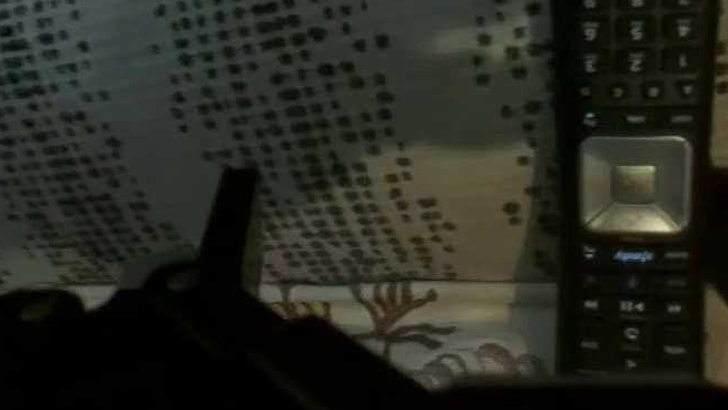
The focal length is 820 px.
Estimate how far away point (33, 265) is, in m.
0.405
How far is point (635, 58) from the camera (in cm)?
24.9
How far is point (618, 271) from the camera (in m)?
0.266
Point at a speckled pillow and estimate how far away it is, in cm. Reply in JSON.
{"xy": [282, 5], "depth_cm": 29.1}
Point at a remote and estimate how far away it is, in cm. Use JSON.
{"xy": [638, 51], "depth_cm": 24.8}
